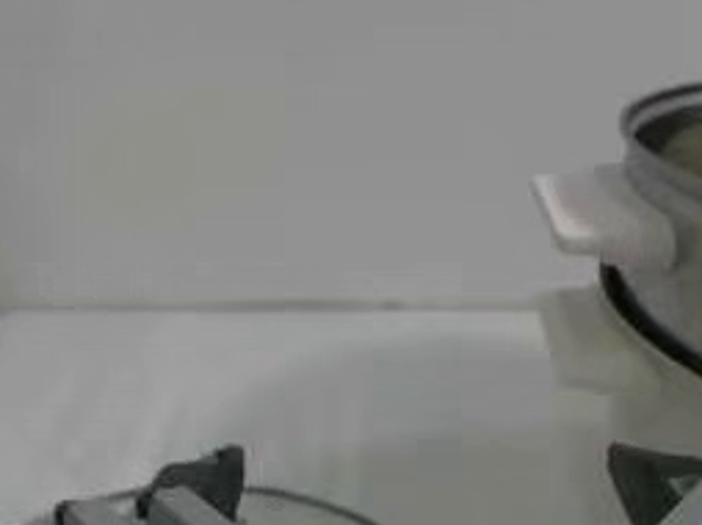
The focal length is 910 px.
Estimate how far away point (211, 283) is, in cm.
72.2
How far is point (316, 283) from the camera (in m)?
0.72
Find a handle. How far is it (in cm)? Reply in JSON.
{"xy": [603, 219], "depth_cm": 36.4}
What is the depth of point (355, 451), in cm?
55.2
